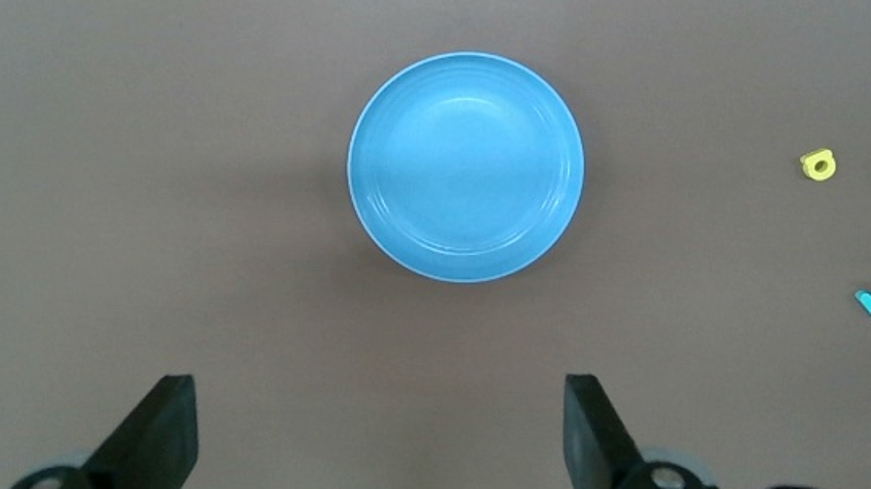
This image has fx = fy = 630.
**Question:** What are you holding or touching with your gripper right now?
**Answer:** My gripper is open and doesn't appear to be holding anything.

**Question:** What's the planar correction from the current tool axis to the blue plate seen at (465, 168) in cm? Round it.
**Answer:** 5 cm to the right / 2 cm up

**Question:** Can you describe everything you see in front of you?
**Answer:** A round blue plate sits on a plain grey-brown surface, near the top middle of the view. Off to the right is a small yellow object with a hole in it, and below that a bit of something light blue pokes in at the edge. Two dark gripper fingers reach in from the bottom corners.

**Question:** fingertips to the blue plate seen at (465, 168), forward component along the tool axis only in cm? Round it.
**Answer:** 38 cm

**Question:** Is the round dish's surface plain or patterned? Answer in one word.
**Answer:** Plain

